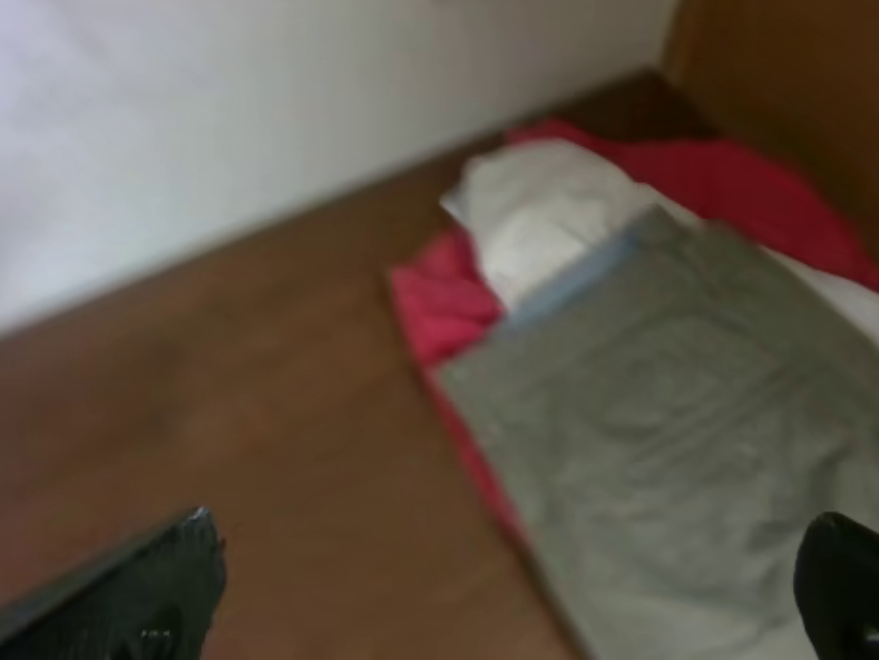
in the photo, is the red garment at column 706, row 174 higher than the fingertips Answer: Yes.
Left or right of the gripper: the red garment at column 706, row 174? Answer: Right.
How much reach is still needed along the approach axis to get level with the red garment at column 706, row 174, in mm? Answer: Approx. 391 mm.
